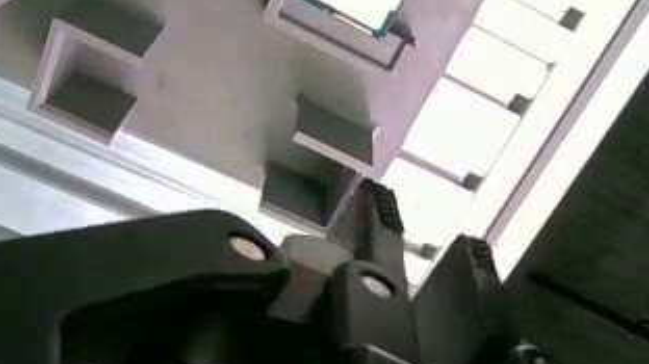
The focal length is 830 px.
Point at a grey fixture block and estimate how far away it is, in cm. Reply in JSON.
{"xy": [96, 44], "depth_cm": 29.1}
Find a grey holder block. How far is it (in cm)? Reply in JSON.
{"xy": [292, 13], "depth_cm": 31.4}
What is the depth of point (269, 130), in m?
0.349
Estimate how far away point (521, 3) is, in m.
0.328
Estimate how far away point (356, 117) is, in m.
0.346
